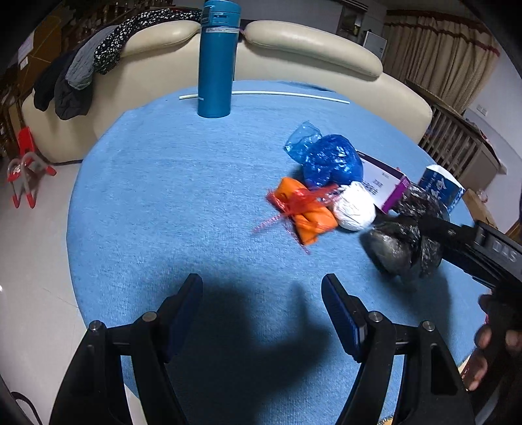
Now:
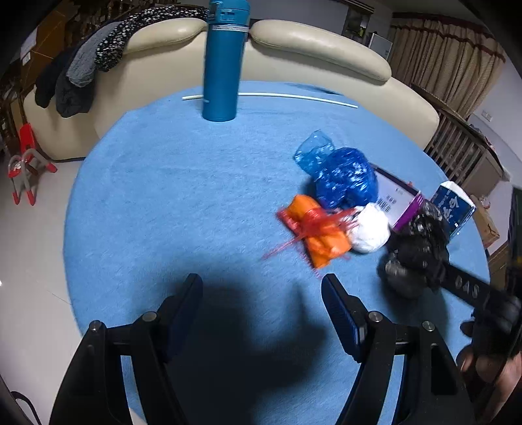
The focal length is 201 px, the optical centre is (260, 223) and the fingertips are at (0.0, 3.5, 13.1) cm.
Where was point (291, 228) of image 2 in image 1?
[280, 208]
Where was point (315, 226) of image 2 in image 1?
[300, 203]
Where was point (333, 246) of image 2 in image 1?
[319, 221]
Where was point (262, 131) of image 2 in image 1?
[254, 125]
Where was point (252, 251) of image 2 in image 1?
[242, 229]
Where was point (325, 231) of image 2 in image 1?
[310, 208]
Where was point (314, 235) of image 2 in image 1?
[300, 212]
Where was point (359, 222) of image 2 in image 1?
[343, 198]
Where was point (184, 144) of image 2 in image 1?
[179, 138]
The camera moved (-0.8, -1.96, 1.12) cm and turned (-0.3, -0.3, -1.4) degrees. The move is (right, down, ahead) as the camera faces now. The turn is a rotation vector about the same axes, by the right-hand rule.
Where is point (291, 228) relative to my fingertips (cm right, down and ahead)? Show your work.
Same point in image 1: (280, 208)
Lens distortion: small
Corrected for the turn = (280, 208) rotated by (0.3, 0.3, 1.4) degrees = (281, 207)
Shift in y = 207 - 228 = -21 px
Pixels from centre = 207 - 223 = -16 px
Depth = (focal length · move down - pixels from centre · move ahead) / shift = (201 · (-1.96) - (-16) · 1.12) / (-21) = (-393.96 - (-17.92)) / (-21) = -376.04 / (-21) = 17.9 cm
Right of the camera = (x - centre x) · depth / focal length = (291 - 260) · 17.9 / 201 = 2.8 cm
Down from the camera = (y - centre y) · depth / focal length = (228 - 223) · 17.9 / 201 = 0.4 cm
From the fingertips = (right, down, depth) - fingertips = (2.8, 0.4, 17.9) - (0.0, 3.5, 13.1) = (2.8, -3.1, 4.8) cm
Between the fingers? no
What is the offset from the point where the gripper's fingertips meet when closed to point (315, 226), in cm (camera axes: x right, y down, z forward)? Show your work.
Same point in image 1: (300, 203)
Lens distortion: small
Corrected for the turn = (300, 203) rotated by (0.3, 0.3, 1.4) degrees = (302, 203)
Shift in y = 203 - 226 = -23 px
Pixels from centre = 203 - 223 = -20 px
Depth = (focal length · move down - pixels from centre · move ahead) / shift = (201 · (-1.96) - (-20) · 1.12) / (-23) = (-393.96 - (-22.4)) / (-23) = -371.56 / (-23) = 16.2 cm
Right of the camera = (x - centre x) · depth / focal length = (315 - 260) · 16.2 / 201 = 4.4 cm
Down from the camera = (y - centre y) · depth / focal length = (226 - 223) · 16.2 / 201 = 0.2 cm
From the fingertips = (right, down, depth) - fingertips = (4.4, 0.2, 16.2) - (0.0, 3.5, 13.1) = (4.4, -3.3, 3.1) cm
Between the fingers? no
